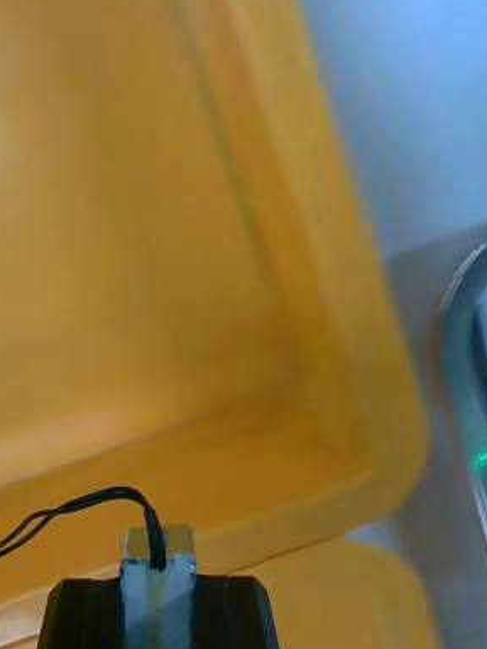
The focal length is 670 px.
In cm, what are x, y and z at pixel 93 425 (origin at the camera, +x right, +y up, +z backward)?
(-5.7, -3.8, -25.0)

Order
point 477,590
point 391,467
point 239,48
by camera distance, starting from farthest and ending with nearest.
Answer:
point 477,590 > point 391,467 > point 239,48

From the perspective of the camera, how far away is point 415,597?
0.211 meters

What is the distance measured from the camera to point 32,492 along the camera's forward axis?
9.79 inches

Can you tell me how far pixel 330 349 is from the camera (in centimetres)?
19.1

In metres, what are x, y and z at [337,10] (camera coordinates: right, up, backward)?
(0.032, 0.106, -0.223)

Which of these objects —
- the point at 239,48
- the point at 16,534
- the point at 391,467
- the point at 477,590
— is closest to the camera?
the point at 239,48

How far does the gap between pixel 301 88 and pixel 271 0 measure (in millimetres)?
22

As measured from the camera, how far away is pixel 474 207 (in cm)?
25.0

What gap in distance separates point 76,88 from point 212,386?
11.8 cm

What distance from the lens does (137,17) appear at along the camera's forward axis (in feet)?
0.697

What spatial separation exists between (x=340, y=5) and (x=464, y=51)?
0.046 m

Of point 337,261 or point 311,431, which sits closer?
point 337,261

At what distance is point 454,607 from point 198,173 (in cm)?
21.3

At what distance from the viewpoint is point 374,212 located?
0.245m

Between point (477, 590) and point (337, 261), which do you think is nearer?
point (337, 261)

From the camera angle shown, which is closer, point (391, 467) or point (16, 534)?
point (391, 467)

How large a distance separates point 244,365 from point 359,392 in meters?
0.072

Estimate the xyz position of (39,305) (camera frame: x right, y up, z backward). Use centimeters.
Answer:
(-7.3, 0.7, -23.3)

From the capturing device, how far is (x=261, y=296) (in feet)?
0.810

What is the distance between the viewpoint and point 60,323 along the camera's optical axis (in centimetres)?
23.6

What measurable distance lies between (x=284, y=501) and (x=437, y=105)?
14.5 cm

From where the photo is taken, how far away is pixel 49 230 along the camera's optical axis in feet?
0.743
